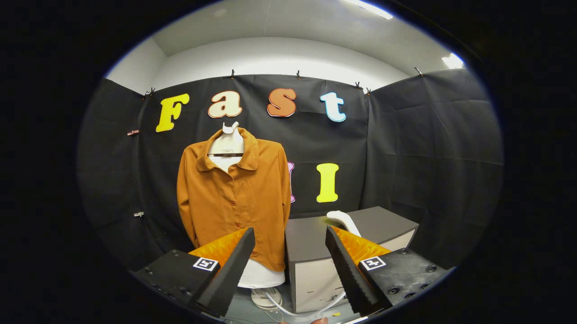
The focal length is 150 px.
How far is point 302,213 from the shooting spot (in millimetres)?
977

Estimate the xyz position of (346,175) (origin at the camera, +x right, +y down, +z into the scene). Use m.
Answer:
(0.405, 0.060, 1.036)

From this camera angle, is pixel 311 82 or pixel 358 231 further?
pixel 311 82

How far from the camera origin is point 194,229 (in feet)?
1.39

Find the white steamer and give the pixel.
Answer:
[345, 221]

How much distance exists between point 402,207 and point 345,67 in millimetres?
1456

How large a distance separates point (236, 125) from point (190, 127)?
21.02 inches

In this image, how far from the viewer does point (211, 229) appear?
43.3 centimetres

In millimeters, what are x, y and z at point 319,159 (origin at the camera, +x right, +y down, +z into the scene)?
(184, -70, 979)

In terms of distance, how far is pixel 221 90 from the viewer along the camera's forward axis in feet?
2.59

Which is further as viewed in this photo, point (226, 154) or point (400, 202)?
point (400, 202)

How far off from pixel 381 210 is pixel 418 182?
41.9cm

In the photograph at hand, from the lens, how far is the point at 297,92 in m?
0.91

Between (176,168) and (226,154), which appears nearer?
(226,154)

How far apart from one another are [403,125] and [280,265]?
1.21 m

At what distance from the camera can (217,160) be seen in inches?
17.95

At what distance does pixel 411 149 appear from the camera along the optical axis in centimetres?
75.4

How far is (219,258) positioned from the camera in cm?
7.9
